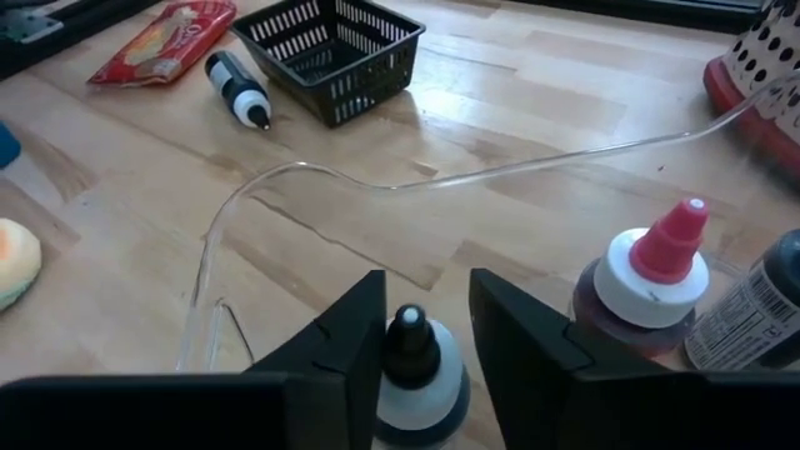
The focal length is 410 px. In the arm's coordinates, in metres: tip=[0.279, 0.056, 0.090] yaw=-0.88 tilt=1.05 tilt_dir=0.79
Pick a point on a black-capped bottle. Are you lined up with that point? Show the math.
Black-capped bottle: pixel (418, 374)
Where the gripper would land if lowered vertically: (459, 406)
Gap right in the picture: about -0.005 m
Gap up in the picture: about -0.023 m, after correcting for the viewing angle (in raw pixels, the point is above the landing spot)
Picture right, in the arm's axes = (cos(yaw), sin(yaw)) = (cos(-0.88), sin(-0.88)) = (0.637, -0.771)
Picture up, in the arm's axes = (-sin(yaw), cos(yaw)) = (0.771, 0.637)
Move = gap right * picture right + gap up * picture up = -0.005 * (0.637, -0.771) + (-0.023) * (0.771, 0.637) = (-0.021, -0.011) m
Goal = tip + move = (0.279, 0.056) + (-0.021, -0.011) = (0.258, 0.045) m
Distance to move = sqrt((-0.021)^2 + (-0.011)^2) = 0.024 m
Lined up (within 0.02 m)? 0.024 >= 0.02, so no
